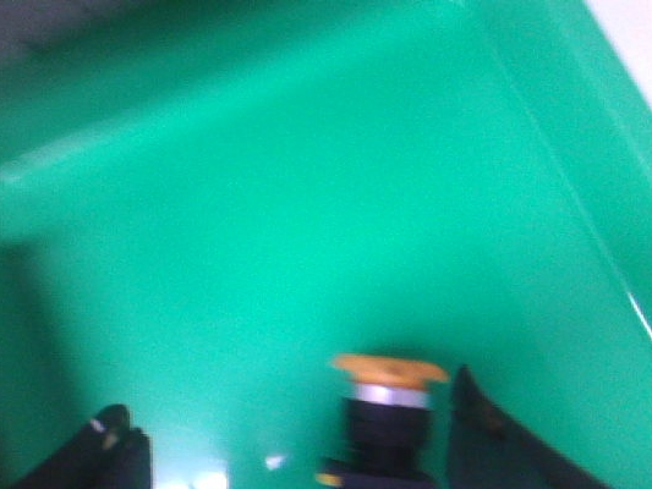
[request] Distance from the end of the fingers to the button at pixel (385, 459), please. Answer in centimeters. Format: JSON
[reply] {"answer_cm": 8.8}
